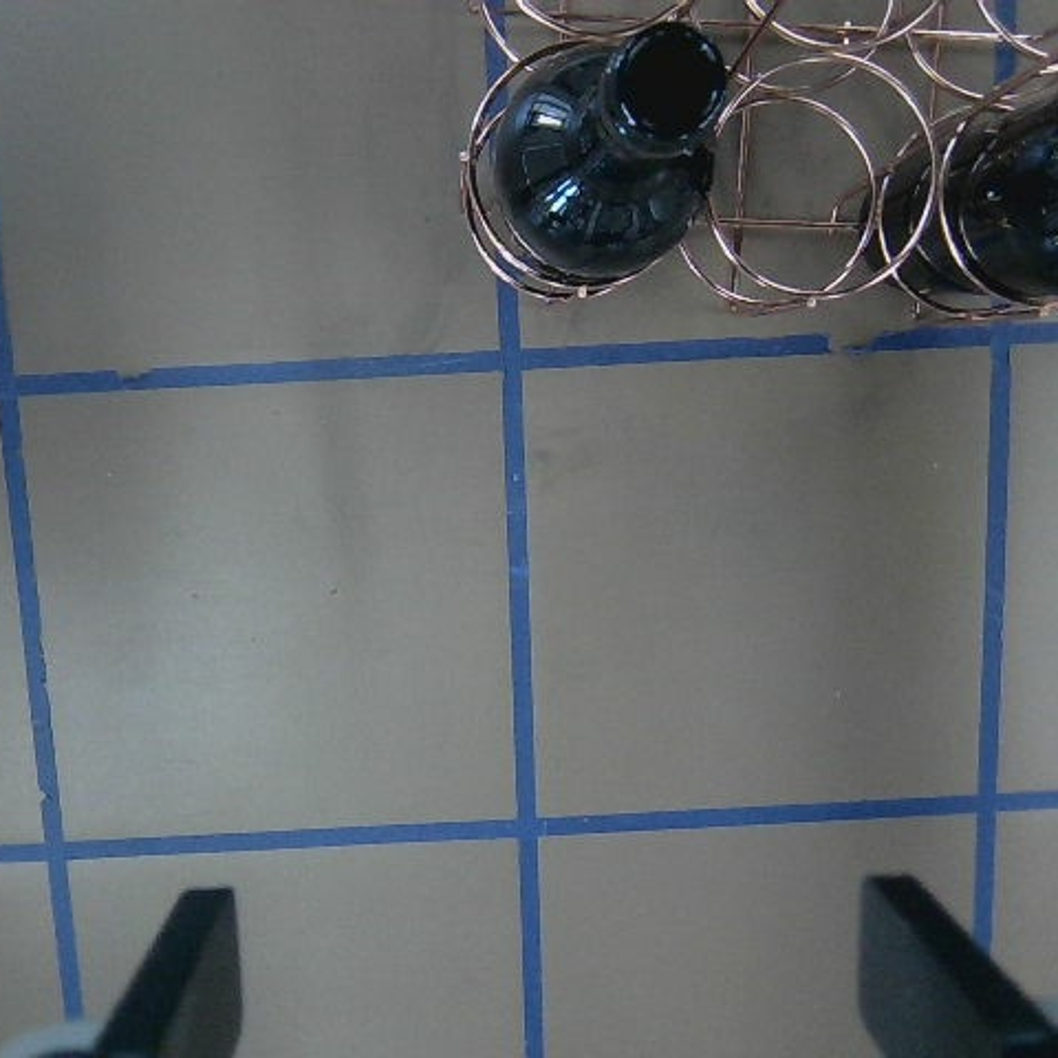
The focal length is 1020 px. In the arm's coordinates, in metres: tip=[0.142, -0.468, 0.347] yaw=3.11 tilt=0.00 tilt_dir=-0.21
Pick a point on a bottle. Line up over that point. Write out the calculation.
Bottle: at (1056, 192)
Where the gripper would land: (494, 581)
Offset right in the image ~ 0.180 m
Offset up in the image ~ 0.148 m
Image right, in the arm's axes = (cos(yaw), sin(yaw)) = (cos(3.11), sin(3.11)) = (-1.000, 0.032)
Image up, in the arm's axes = (-sin(yaw), cos(yaw)) = (-0.032, -1.000)
Move = offset right * image right + offset up * image up = 0.180 * (-1.000, 0.032) + 0.148 * (-0.032, -1.000) = (-0.185, -0.142) m
Target = tip + move = (0.142, -0.468) + (-0.185, -0.142) = (-0.043, -0.610) m
Distance to move = sqrt((-0.185)**2 + (-0.142)**2) = 0.233 m
Already lined up (within 0.02 m)? 0.233 >= 0.02, so no
